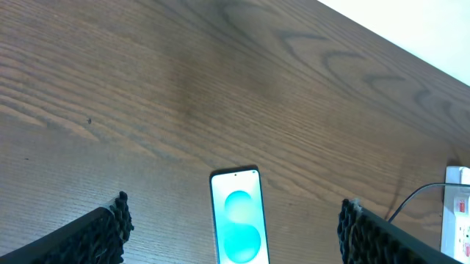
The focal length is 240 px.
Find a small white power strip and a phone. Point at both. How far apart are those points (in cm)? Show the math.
Small white power strip: at (456, 213), depth ≈ 46.1 cm
Phone: at (236, 182), depth ≈ 34.2 cm
Difference in the image plane ≈ 43.8 cm
Depth difference = 46.1 − 34.2 = 11.9 cm
Total distance = √(difference in the image plane² + depth difference²) = √(43.8² + 11.9²) = 45.4 cm
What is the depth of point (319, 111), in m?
0.41
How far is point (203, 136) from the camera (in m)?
0.34
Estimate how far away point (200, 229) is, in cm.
32.6
